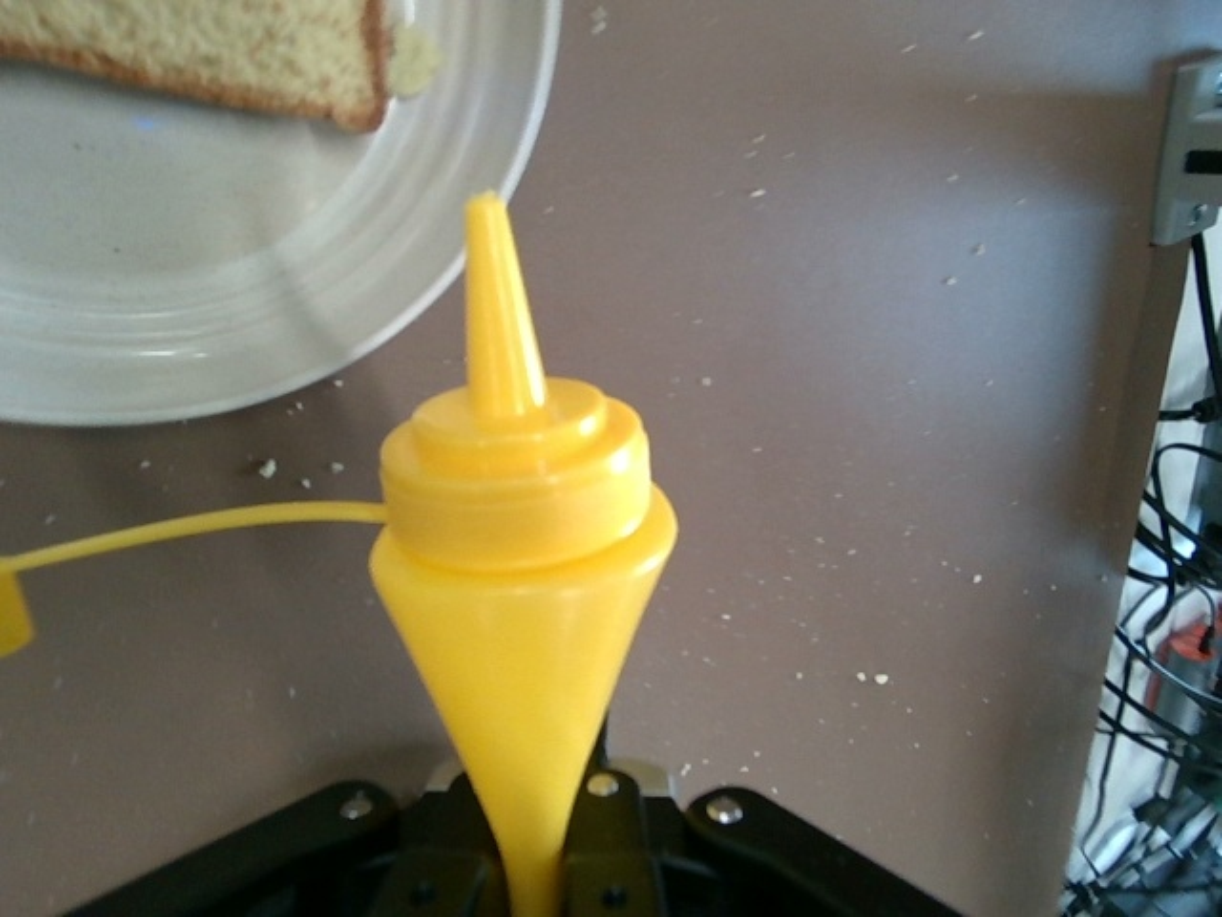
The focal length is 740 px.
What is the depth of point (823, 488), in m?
0.326
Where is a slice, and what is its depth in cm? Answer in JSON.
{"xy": [302, 58], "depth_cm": 16.3}
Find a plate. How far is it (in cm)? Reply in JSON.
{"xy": [205, 258], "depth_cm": 18.5}
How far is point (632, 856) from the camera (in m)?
0.094
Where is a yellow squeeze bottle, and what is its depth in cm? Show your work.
Pixel: (524, 545)
Edges: (388, 520), (645, 599)
Span in pixels = sqrt((645 - 388)^2 + (599 - 520)^2) = 269 px
True span ≈ 4.1 cm
Depth = focal length * true span / span in pixels = 740 * 4.1 / 269 = 11.3 cm
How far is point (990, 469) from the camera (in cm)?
37.9
